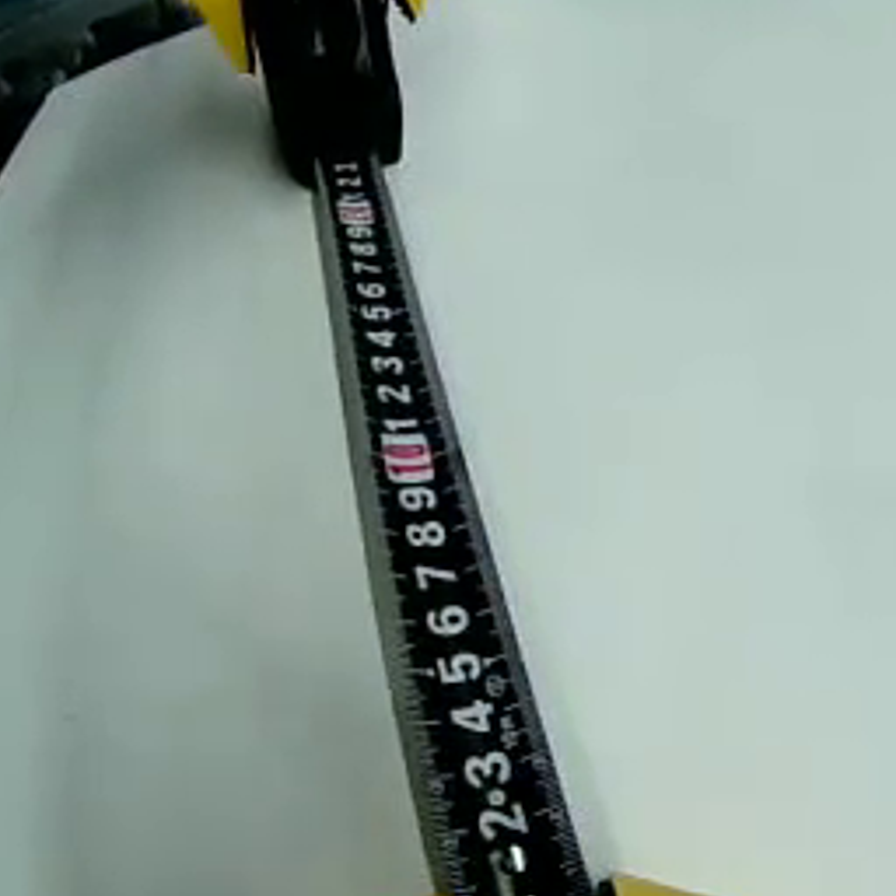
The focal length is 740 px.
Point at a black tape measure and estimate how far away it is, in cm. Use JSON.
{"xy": [481, 768], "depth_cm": 12.7}
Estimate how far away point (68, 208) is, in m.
0.25
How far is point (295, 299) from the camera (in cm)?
20.6
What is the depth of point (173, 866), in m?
0.13
